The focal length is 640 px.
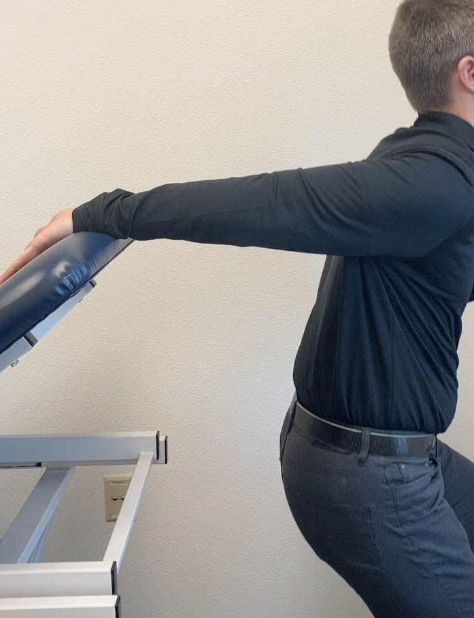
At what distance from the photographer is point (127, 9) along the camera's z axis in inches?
58.5

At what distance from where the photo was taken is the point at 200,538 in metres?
1.66

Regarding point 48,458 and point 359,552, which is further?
point 48,458

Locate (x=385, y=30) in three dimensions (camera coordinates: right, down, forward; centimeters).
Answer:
(36, -67, 154)

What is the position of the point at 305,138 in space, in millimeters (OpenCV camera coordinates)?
(167, -416, 1553)

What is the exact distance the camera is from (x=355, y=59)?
1.54m

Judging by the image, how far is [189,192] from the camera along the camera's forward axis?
0.81 metres

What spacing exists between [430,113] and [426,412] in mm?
422

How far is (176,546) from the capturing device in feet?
5.46

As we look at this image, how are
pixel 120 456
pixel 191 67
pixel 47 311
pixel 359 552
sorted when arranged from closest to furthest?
pixel 47 311 < pixel 359 552 < pixel 120 456 < pixel 191 67

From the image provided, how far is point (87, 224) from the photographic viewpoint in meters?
0.86

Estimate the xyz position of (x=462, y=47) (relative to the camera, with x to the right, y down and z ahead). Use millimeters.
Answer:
(307, -355, 865)

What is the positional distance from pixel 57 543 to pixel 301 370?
1003 mm

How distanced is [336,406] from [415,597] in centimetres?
27

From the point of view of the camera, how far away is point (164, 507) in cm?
165

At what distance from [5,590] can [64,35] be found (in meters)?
1.21

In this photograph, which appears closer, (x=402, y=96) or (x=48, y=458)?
(x=48, y=458)

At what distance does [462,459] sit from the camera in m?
1.16

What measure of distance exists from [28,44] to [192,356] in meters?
0.83

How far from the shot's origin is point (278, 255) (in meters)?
1.59

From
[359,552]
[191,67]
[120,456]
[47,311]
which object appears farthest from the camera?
[191,67]

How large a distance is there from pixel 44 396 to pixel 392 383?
3.29 ft

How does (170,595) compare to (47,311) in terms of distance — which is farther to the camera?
(170,595)
